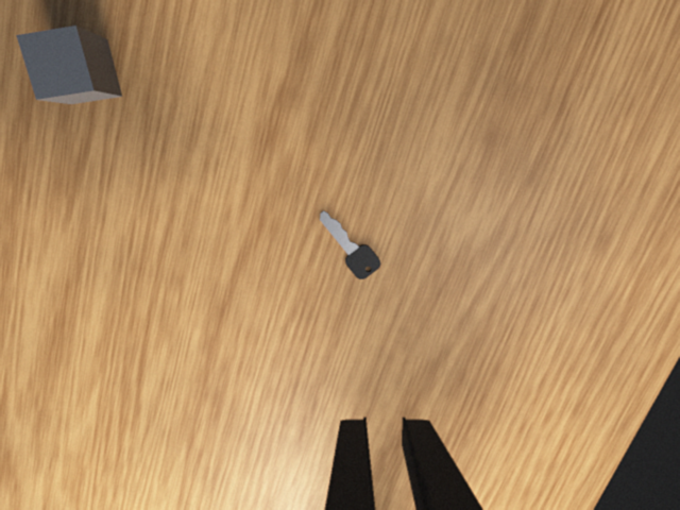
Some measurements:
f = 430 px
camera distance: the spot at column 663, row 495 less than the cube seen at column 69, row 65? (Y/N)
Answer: N
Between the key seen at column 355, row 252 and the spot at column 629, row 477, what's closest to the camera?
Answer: the key seen at column 355, row 252
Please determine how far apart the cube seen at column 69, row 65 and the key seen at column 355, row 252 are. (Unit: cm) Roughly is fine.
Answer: 19 centimeters
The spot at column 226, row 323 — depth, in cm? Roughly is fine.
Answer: 29 centimeters
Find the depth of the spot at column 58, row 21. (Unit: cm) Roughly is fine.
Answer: 25 centimeters
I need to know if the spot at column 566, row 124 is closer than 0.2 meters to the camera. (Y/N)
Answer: N
